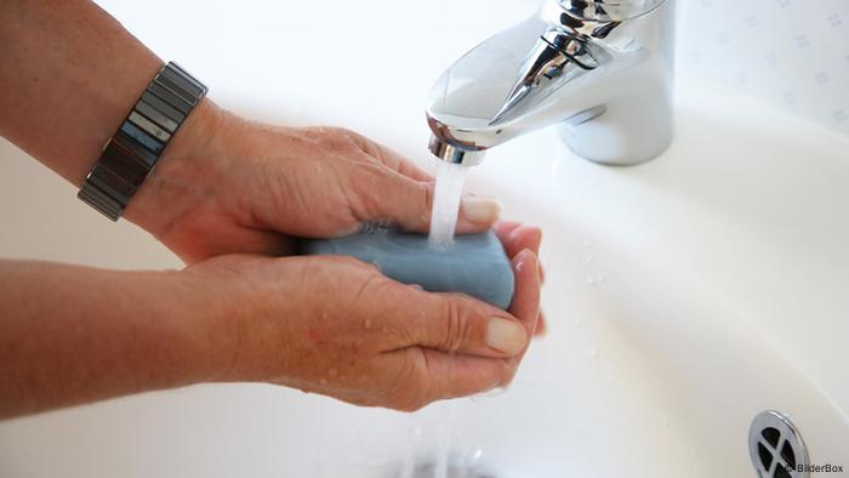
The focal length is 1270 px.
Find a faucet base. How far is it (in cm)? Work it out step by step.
Pixel: (617, 135)
Edges: (560, 137), (671, 134)
Span in pixels = √((671 - 560)² + (137 - 134)²) = 111 px
Actual span ≈ 4.7 cm
Distance = focal length × actual span / span in pixels = 1270 × 4.7 / 111 = 53.8 cm
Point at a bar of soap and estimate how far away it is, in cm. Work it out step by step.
Pixel: (432, 262)
Edges: (306, 240), (512, 277)
Span in pixels = √((512 - 306)² + (277 - 240)²) = 209 px
Actual span ≈ 8.0 cm
Distance = focal length × actual span / span in pixels = 1270 × 8.0 / 209 = 48.6 cm
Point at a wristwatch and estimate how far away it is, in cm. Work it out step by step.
Pixel: (141, 140)
Edges: (95, 208), (187, 73)
Span in pixels = √((187 - 95)² + (208 - 73)²) = 163 px
Actual span ≈ 6.2 cm
Distance = focal length × actual span / span in pixels = 1270 × 6.2 / 163 = 48.3 cm
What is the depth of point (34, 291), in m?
0.406
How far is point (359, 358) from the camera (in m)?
0.458
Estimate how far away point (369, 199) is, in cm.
50.3
